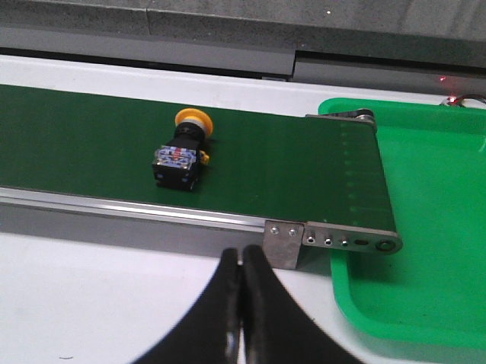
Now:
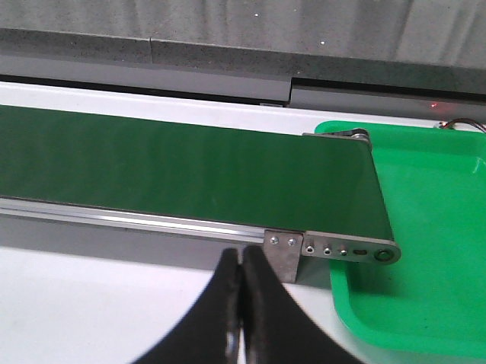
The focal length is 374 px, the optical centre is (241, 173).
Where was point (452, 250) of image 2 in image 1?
[454, 235]
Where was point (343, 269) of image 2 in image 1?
[343, 257]
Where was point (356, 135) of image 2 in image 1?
[361, 117]
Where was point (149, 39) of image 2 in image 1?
[146, 10]
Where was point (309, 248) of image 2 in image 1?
[310, 239]
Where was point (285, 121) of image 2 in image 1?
[288, 97]
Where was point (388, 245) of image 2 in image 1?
[389, 236]
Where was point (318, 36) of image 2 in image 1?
[324, 4]
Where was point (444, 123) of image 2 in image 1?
[452, 99]
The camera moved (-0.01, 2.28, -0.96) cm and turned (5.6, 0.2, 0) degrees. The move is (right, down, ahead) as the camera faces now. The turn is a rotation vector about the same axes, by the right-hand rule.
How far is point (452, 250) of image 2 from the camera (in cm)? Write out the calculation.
In image 1: (454, 235)
Lens distortion: small
Without the rotation = (454, 235) rotated by (-5.6, -0.2, 0) degrees = (457, 273)
Parallax in y = 273 - 250 = 23 px
Pixels from centre = 273 - 173 = 100 px
Depth = (focal length * move down - pixels from centre * move ahead) / parallax = (374 * 2.28 - 100 * (-0.96)) / 23 = (852.72 - (-96)) / 23 = 948.72 / 23 = 41.2 cm
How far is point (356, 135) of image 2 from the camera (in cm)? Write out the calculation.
In image 1: (361, 117)
Lens distortion: small
Without the rotation = (361, 117) rotated by (-5.6, -0.2, 0) degrees = (358, 154)
Parallax in y = 154 - 135 = 19 px
Pixels from centre = 154 - 173 = -19 px
Depth = (focal length * move down - pixels from centre * move ahead) / parallax = (374 * 2.28 - (-19) * (-0.96)) / 19 = (852.72 - 18.24) / 19 = 834.48 / 19 = 43.9 cm
